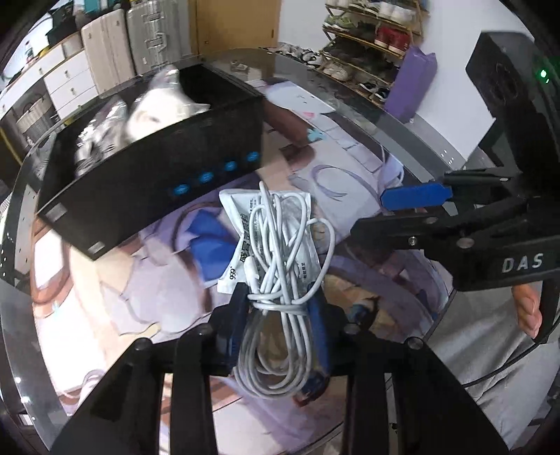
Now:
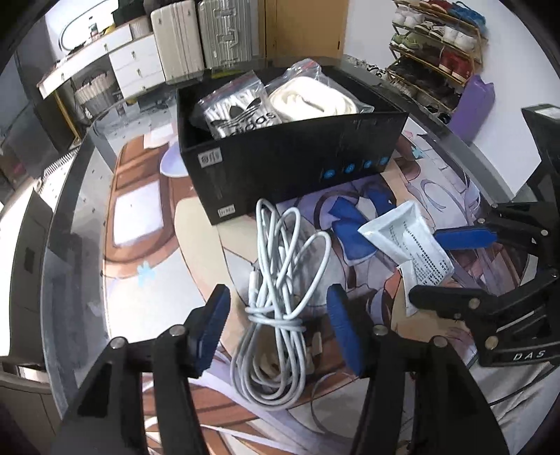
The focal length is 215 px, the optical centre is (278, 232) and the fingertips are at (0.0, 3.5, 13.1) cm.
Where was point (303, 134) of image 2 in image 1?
[131, 160]
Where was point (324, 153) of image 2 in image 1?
[164, 172]
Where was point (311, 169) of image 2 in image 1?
[158, 190]
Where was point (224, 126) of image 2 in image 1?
[82, 167]
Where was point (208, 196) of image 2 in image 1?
[75, 240]
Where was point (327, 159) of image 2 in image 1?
[171, 176]
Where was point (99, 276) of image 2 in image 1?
[33, 318]
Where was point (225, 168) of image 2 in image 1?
[75, 215]
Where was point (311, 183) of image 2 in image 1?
[168, 202]
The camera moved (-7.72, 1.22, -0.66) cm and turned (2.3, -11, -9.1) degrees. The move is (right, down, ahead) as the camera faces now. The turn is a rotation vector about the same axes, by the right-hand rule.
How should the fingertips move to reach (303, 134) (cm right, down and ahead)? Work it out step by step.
Match in image 1: (131, 160)
Lens distortion: too large to triangulate
Depth ≈ 12.4 cm
Right of the camera ≈ 1.6 cm
Down from the camera ≈ -6.2 cm
Offset = (right, down, depth) - fingertips = (1.6, -6.2, 12.4) - (0.0, 3.5, 13.1) = (1.6, -9.7, -0.7) cm
If I closed now, would that point be between the fingertips? no
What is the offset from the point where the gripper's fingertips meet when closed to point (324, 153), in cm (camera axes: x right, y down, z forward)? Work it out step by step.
Match in image 1: (164, 172)
Lens distortion: too large to triangulate
Depth ≈ 14.5 cm
Right of the camera ≈ 3.3 cm
Down from the camera ≈ -5.7 cm
Offset = (right, down, depth) - fingertips = (3.3, -5.7, 14.5) - (0.0, 3.5, 13.1) = (3.3, -9.2, 1.4) cm
If I closed now, would that point be between the fingertips? no
